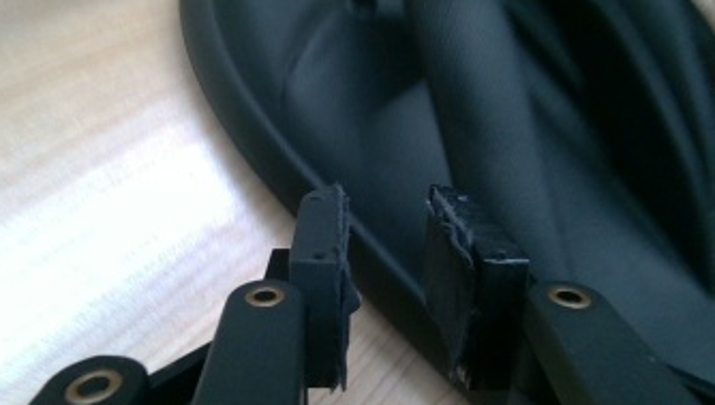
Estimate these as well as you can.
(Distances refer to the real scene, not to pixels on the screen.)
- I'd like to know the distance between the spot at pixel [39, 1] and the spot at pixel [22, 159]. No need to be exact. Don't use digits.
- Six centimetres.
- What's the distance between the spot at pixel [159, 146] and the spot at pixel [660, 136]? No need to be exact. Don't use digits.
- Twenty centimetres.
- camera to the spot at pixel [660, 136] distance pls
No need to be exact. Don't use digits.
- Twenty centimetres.
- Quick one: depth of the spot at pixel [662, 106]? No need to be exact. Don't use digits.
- Twenty centimetres.
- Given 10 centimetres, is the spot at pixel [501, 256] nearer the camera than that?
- Yes.
